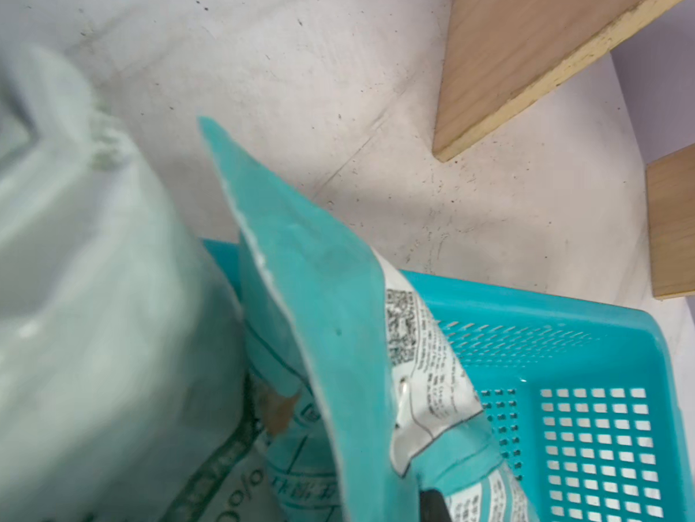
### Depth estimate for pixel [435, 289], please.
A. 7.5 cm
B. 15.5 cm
B

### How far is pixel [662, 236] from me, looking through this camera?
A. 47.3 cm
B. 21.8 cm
A

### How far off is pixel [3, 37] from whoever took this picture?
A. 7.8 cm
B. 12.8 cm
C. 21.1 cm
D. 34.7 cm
C

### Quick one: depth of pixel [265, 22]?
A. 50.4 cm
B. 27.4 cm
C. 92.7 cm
B

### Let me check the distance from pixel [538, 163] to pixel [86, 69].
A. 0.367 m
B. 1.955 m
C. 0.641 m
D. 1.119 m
A

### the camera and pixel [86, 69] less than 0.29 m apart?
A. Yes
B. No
A

